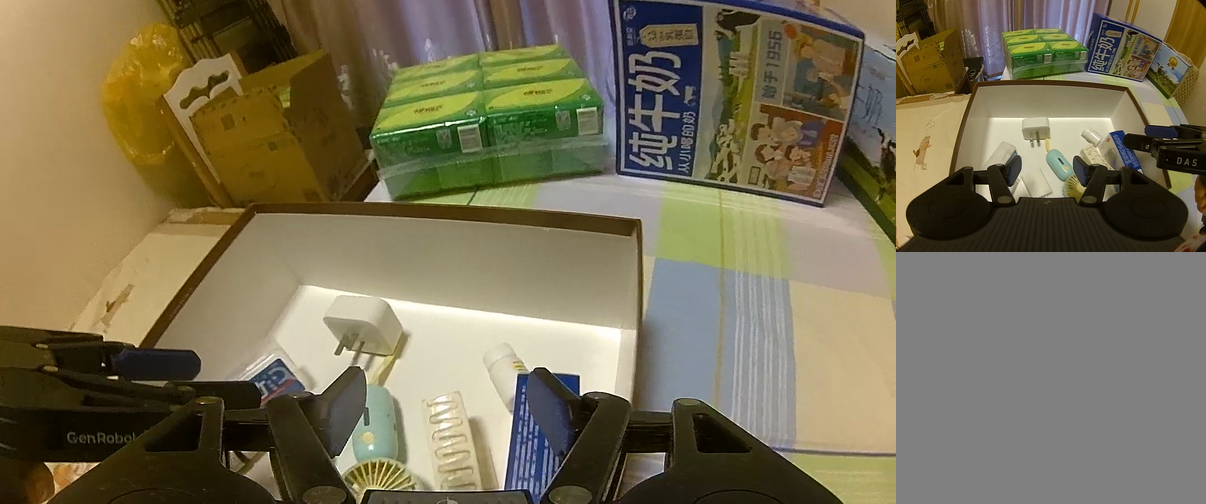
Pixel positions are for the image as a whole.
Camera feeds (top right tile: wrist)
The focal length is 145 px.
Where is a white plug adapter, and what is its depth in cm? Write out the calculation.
Position in the image: (1036, 128)
Edges: (1021, 130), (1050, 128)
Apparent span = √((1050 - 1021)² + (130 - 128)²) = 29 px
Actual span ≈ 5.9 cm
Distance from the camera = focal length · actual span / apparent span = 145 · 5.9 / 29 = 29.5 cm
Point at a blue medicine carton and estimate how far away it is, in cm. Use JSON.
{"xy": [1120, 153], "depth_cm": 25.2}
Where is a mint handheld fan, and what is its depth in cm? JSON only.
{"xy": [1058, 166], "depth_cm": 26.6}
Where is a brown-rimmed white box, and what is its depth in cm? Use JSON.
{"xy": [970, 129], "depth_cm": 23.3}
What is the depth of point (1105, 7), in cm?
95.0
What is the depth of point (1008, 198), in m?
0.062
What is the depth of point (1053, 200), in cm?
6.0
